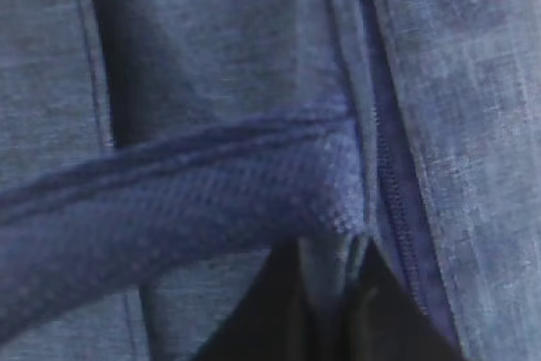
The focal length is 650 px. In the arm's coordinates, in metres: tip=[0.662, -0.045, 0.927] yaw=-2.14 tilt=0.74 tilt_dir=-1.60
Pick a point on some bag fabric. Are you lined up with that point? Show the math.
Bag fabric: at (69, 7)
Going straight down, the gripper lands at: (50, 189)
Offset right in the picture ≈ -0.036 m, ignoring height (the point only appears right of the landing spot because of the viewpoint)
Offset up in the picture ≈ 0.053 m
Picture right, in the arm's axes = (cos(yaw), sin(yaw)) = (cos(-2.14), sin(-2.14)) = (-0.539, -0.842)
Picture up, in the arm's axes = (-sin(yaw), cos(yaw)) = (0.842, -0.539)
Move = offset right × picture right + offset up × picture up = -0.036 × (-0.539, -0.842) + 0.053 × (0.842, -0.539) = (0.064, 0.002) m
Goal = tip + move = (0.662, -0.045) + (0.064, 0.002) = (0.726, -0.043) m
Distance to move = √(0.064² + 0.002²) = 0.064 m
Lined up (within 0.02 m)? 0.064 ≥ 0.02, so no
